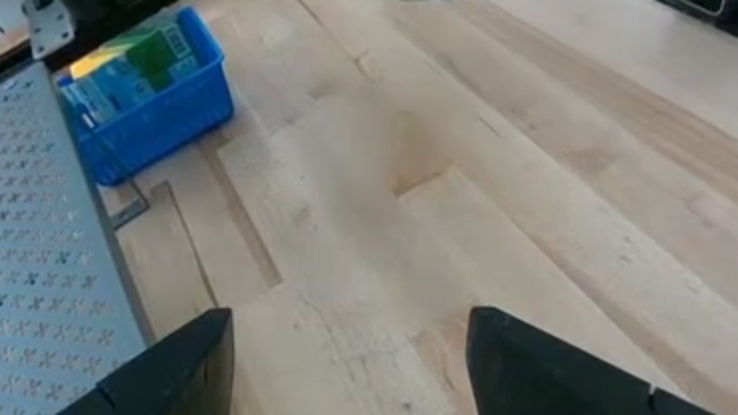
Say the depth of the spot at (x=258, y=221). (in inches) About 17.1 inches
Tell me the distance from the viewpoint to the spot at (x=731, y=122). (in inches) About 15.1 inches
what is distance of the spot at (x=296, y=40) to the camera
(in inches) About 22.4 inches
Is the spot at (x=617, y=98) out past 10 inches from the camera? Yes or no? Yes
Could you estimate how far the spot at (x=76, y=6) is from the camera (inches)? About 25.6 inches
